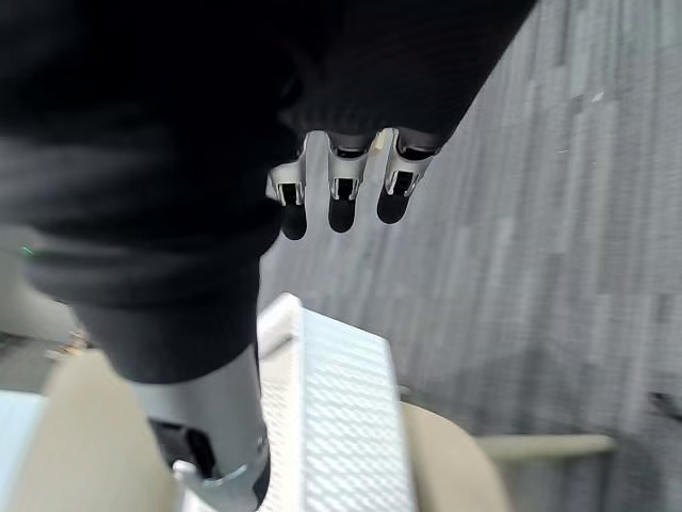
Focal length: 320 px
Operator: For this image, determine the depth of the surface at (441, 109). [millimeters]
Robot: around 72mm
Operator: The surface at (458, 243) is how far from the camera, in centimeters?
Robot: around 86.8cm
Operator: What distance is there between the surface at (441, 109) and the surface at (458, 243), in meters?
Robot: around 0.859m
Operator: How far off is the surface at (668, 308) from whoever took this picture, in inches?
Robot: around 19.5in
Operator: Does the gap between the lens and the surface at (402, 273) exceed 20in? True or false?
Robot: true
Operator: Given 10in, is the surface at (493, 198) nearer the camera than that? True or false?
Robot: false
